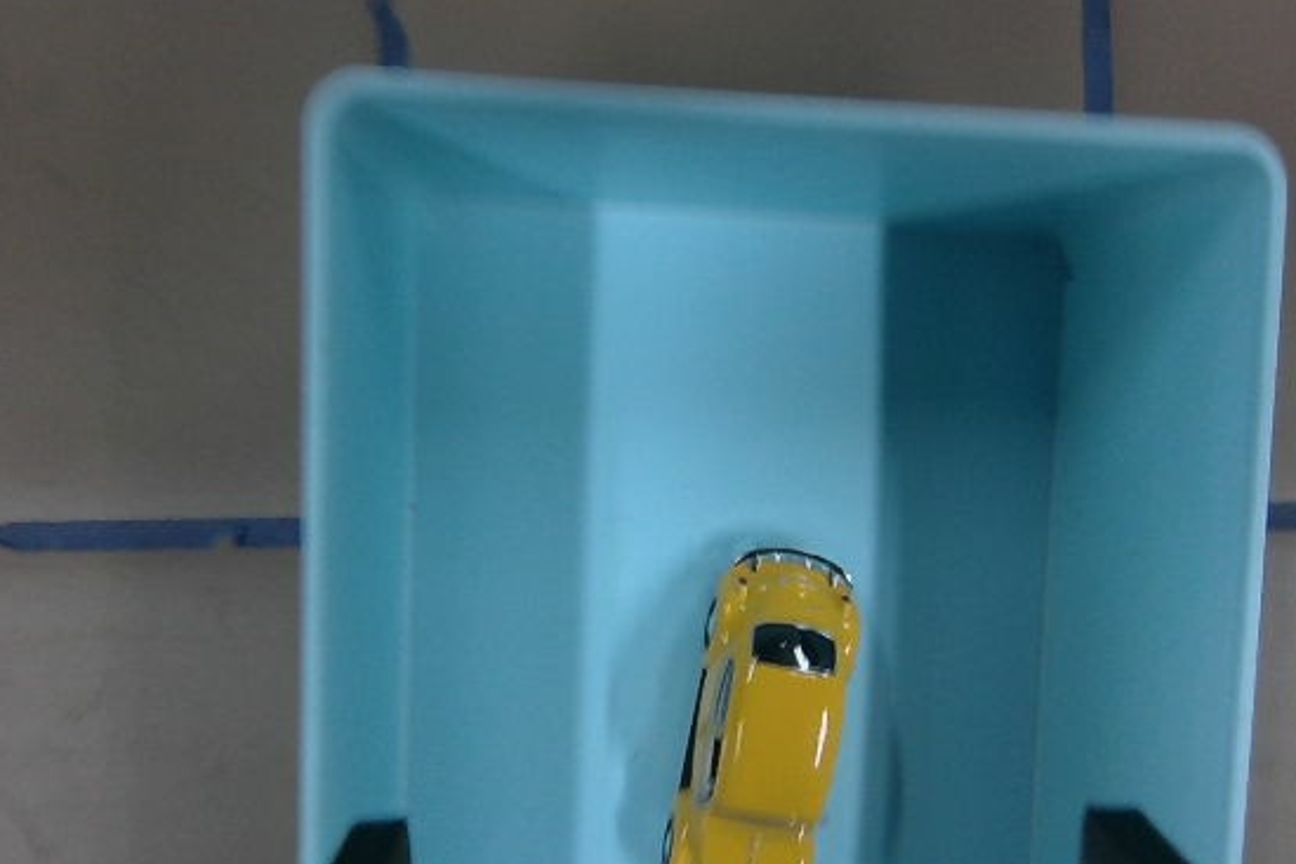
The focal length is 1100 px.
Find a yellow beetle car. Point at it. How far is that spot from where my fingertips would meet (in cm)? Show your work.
Where the fingertips would meet: at (738, 837), depth ≈ 16.0 cm
Yellow beetle car: at (785, 620), depth ≈ 33.8 cm
Forward = object depth - fingertip depth = 33.8 - 16.0 = 17.8 cm
Right of the fingertips ≈ 2.8 cm
Down from the fingertips ≈ -0.3 cm
Total distance = √(forward² + right² + down²) = √(17.8² + 2.8² + (-0.3)²) = 18.0 cm
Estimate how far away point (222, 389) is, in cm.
35.7
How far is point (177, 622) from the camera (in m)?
0.360
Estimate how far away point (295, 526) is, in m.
0.360
